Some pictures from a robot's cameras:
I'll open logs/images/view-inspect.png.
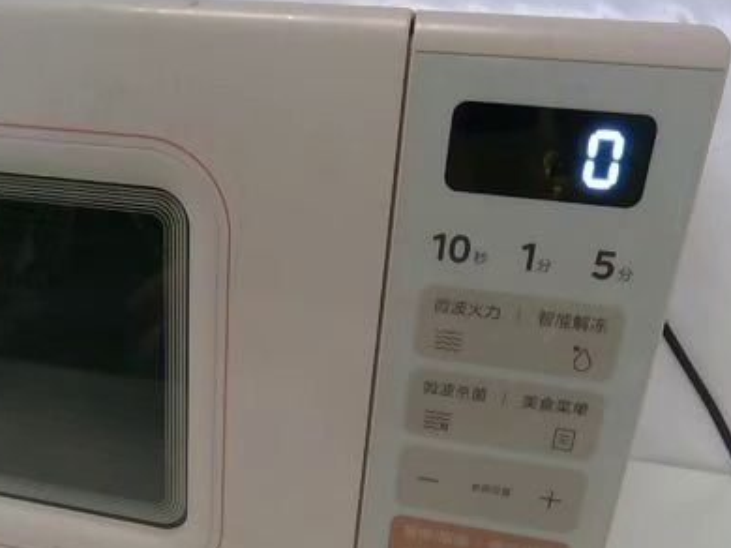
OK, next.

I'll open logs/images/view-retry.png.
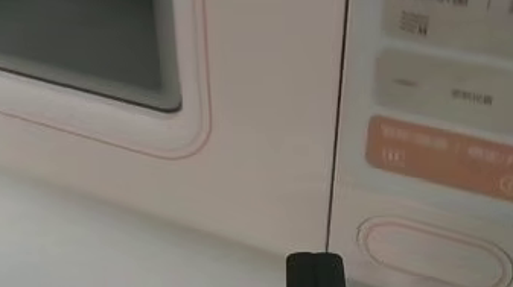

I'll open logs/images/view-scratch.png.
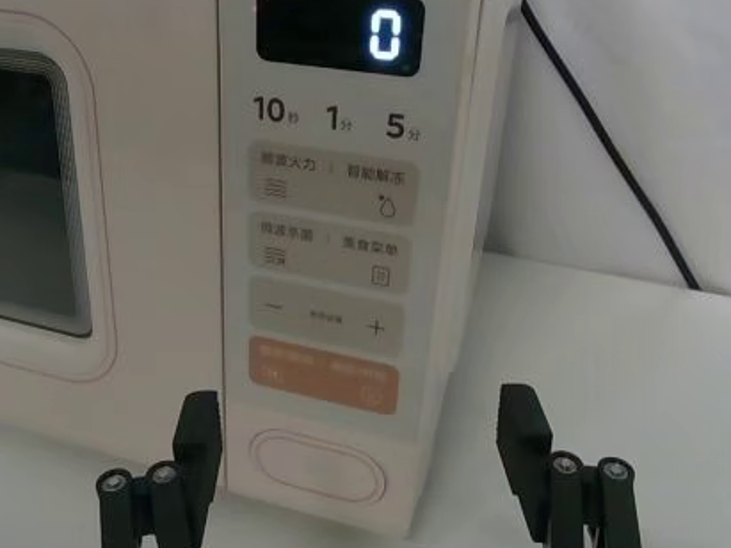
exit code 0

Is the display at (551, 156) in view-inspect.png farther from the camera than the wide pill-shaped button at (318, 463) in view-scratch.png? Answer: No
